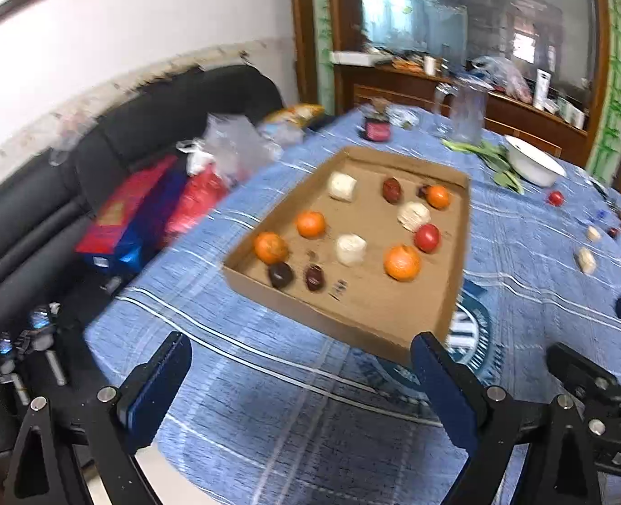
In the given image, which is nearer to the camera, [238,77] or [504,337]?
[504,337]

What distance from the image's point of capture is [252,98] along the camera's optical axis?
1178 millimetres

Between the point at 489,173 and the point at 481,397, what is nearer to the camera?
the point at 481,397

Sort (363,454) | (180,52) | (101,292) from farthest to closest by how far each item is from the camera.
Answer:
(180,52)
(101,292)
(363,454)

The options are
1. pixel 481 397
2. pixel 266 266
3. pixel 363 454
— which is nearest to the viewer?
pixel 481 397

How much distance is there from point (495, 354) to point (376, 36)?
152.8 cm

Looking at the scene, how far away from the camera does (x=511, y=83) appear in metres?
0.707

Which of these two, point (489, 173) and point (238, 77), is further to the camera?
point (238, 77)

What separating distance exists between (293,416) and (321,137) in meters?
0.495

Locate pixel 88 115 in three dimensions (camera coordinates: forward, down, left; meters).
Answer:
(0.720, -0.532, 0.845)

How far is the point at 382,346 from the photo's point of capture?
193 millimetres

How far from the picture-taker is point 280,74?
1.455 metres

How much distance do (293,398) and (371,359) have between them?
70 mm

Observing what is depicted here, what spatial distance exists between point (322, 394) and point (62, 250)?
3.202 feet

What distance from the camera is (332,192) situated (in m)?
0.359

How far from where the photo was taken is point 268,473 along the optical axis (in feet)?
0.466

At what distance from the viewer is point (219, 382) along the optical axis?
7.57 inches

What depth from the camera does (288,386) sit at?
19.4cm

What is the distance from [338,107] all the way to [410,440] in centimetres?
149.8

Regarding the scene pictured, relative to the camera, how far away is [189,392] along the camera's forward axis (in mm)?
182

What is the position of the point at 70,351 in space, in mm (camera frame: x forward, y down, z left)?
(521, 274, 663)

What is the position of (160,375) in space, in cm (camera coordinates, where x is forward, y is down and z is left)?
(7.4, 4.0, 4.8)

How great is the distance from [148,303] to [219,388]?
11.6 centimetres
